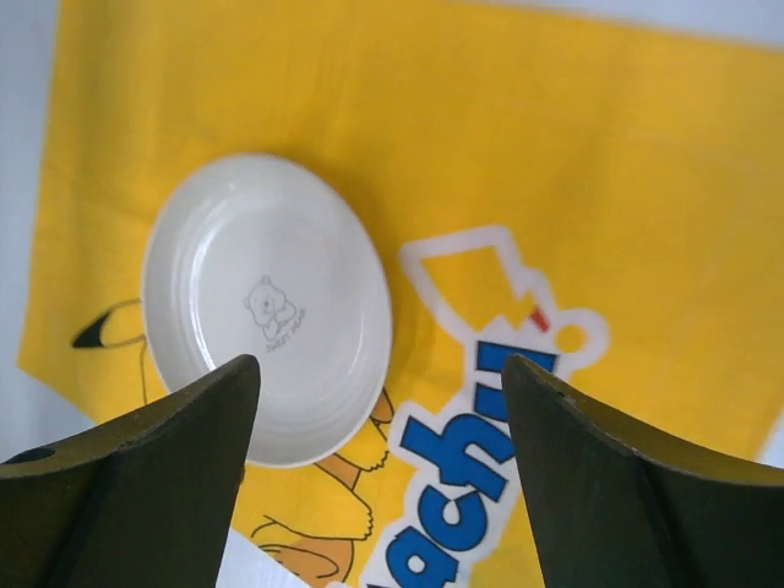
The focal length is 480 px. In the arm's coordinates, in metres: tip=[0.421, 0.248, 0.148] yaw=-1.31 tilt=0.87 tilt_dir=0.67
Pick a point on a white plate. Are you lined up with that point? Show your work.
White plate: pixel (262, 266)
Where the gripper would land if it went straight down: (481, 316)
Gap right in the picture ≈ -0.148 m
Gap up in the picture ≈ 0.025 m
Picture right, in the arm's axes = (cos(yaw), sin(yaw)) = (cos(-1.31), sin(-1.31)) = (0.258, -0.966)
Picture up, in the arm's axes = (-sin(yaw), cos(yaw)) = (0.966, 0.258)
Move = gap right × picture right + gap up × picture up = -0.148 × (0.258, -0.966) + 0.025 × (0.966, 0.258) = (-0.014, 0.149) m
Goal = tip + move = (0.421, 0.248) + (-0.014, 0.149) = (0.407, 0.397) m
Length of the move = √((-0.014)² + 0.149²) = 0.150 m
Lined up (within 0.02 m)? 0.150 ≥ 0.02, so no
